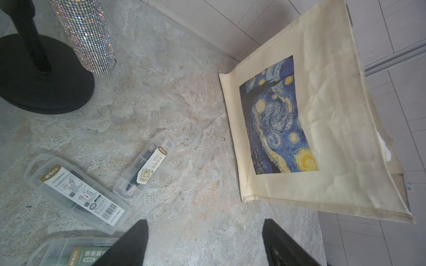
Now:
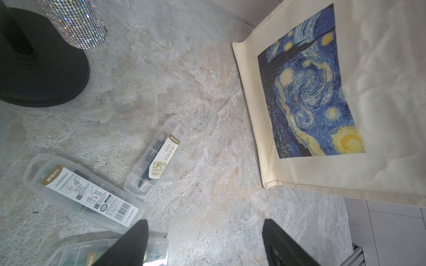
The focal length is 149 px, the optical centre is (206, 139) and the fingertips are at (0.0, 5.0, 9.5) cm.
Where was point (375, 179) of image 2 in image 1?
[327, 193]
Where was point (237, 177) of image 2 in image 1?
[218, 189]
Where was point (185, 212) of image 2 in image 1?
[167, 218]
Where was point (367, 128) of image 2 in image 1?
[318, 150]
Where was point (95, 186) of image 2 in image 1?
[88, 186]
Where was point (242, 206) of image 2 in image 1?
[221, 217]
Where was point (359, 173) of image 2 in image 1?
[315, 187]
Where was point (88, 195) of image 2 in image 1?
[80, 194]
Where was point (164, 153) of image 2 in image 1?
[152, 162]
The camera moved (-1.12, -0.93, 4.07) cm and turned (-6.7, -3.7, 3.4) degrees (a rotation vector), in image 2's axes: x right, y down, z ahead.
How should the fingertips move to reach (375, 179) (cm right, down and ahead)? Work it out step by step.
Same point in image 1: (327, 193)
Lens distortion: small
Without the rotation = (327, 193) rotated by (6.7, 3.7, -3.4) degrees = (342, 169)
Shift in x = 342 - 375 = -33 px
Pixels from centre = 342 - 206 = 136 px
Depth = (focal length · move right - pixels from centre · move ahead) / shift = (149 · (-1.12) - 136 · 4.07) / (-33) = (-166.88 - 553.52) / (-33) = -720.4 / (-33) = 21.8 cm
Right of the camera ≈ 24.9 cm
Down from the camera ≈ 5.5 cm
Offset = (right, down, depth) - fingertips = (24.9, 5.5, 21.8) - (0.0, 5.0, 9.5) = (24.9, 0.5, 12.3) cm
Between the fingers? no
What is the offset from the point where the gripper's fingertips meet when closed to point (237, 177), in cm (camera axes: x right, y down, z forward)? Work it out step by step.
Same point in image 1: (218, 189)
Lens distortion: small
Without the rotation = (218, 189) rotated by (6.7, 3.7, -3.4) degrees = (230, 170)
Shift in x = 230 - 237 = -7 px, too small to triangulate
Estimated depth ≈ 32.6 cm
Right of the camera ≈ 6.8 cm
Down from the camera ≈ 7.7 cm
Offset = (right, down, depth) - fingertips = (6.8, 7.7, 32.6) - (0.0, 5.0, 9.5) = (6.8, 2.7, 23.1) cm
Between the fingers? no
